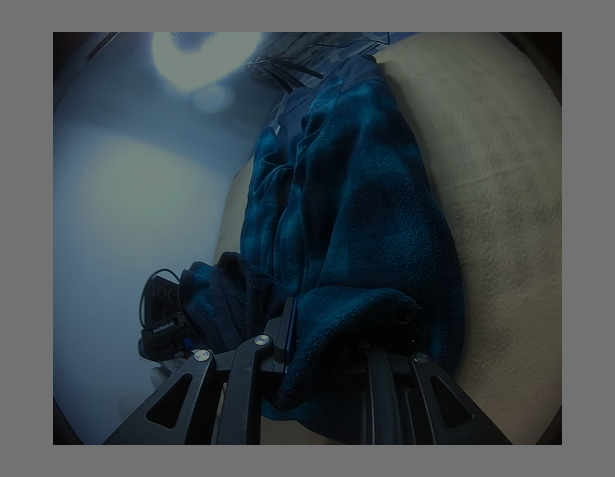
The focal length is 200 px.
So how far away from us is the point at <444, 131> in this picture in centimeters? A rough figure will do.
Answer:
12 cm
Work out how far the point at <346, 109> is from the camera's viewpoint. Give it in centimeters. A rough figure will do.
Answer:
15 cm
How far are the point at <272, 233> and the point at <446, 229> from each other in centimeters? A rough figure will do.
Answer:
17 cm
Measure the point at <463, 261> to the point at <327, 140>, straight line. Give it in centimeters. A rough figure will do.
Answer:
14 cm
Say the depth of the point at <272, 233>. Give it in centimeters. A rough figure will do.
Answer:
22 cm
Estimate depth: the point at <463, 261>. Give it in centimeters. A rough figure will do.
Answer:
10 cm
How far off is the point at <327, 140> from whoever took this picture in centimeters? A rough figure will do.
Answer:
15 cm
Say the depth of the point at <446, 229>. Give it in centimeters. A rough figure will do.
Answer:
9 cm
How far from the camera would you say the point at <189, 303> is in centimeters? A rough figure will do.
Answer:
16 cm
